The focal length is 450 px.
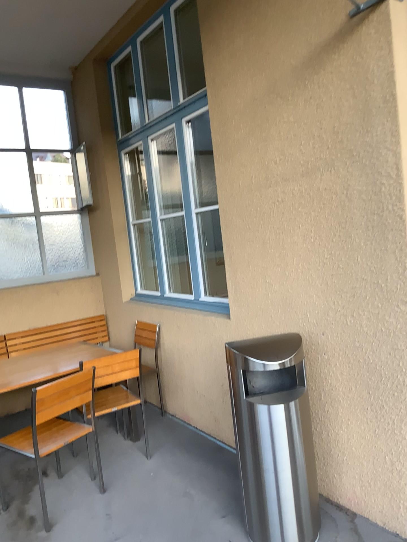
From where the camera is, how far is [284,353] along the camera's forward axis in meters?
2.19

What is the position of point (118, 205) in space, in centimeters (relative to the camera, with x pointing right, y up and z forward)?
(-88, 63, 473)

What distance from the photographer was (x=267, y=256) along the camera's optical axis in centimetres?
281

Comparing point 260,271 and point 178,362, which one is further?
point 178,362

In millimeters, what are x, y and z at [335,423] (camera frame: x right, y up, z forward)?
(737, -883, 2510)

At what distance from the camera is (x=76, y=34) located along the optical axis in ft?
13.5

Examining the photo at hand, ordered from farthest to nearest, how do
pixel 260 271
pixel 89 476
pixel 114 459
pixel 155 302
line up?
pixel 155 302 → pixel 114 459 → pixel 89 476 → pixel 260 271

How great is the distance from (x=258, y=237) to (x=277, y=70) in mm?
977

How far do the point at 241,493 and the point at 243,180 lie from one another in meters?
1.83

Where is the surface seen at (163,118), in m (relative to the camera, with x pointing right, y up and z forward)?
(-0.35, 1.30, 3.99)

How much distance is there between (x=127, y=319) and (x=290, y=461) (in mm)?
2856

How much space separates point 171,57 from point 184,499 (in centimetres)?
329

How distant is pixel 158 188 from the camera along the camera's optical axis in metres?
4.23

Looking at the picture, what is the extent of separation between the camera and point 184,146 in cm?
368

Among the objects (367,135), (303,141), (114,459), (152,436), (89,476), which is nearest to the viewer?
(367,135)

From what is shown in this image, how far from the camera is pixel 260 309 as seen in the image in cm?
292

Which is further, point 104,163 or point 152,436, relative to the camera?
point 104,163

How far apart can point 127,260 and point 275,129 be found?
254 cm

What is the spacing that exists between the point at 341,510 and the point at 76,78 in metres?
4.72

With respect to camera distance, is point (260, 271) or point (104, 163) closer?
point (260, 271)

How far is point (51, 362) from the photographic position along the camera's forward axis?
3.75 meters

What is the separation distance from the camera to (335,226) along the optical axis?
235 centimetres

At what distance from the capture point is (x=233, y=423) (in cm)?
229
